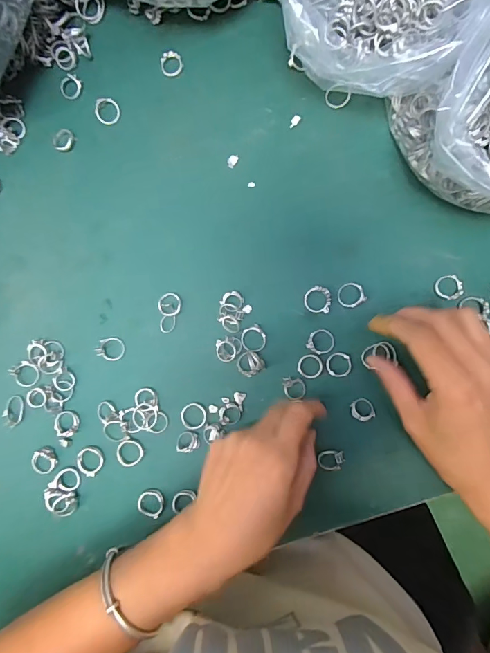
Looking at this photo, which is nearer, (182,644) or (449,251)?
(182,644)

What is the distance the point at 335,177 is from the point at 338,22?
0.381 feet

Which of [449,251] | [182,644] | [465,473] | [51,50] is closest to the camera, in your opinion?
[182,644]

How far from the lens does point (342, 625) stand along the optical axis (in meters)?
0.225

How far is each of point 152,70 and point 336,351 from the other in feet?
0.992

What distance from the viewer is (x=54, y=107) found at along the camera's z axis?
0.364 meters

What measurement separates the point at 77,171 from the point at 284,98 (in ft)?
0.648

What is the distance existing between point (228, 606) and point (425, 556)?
0.323 meters

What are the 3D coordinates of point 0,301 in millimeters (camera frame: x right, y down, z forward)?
(-226, -23, 360)

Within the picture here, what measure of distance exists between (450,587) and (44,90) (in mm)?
690

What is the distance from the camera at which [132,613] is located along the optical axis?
24.7 cm

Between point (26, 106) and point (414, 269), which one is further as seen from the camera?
point (26, 106)

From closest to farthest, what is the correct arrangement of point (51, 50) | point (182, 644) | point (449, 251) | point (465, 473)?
1. point (182, 644)
2. point (465, 473)
3. point (449, 251)
4. point (51, 50)

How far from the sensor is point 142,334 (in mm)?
345

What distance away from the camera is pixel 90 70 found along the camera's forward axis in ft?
1.182

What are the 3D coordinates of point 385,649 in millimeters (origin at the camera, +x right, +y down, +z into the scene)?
(72, 166, 200)

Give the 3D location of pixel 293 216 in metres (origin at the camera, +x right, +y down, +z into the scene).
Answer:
(0.041, -0.094, 0.335)

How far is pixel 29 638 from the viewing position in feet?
0.817

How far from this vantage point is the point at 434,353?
9.42 inches

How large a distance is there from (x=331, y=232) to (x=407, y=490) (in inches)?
8.60

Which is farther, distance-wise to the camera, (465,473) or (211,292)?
(211,292)

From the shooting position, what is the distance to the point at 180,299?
13.43 inches

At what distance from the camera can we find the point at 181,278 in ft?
1.126
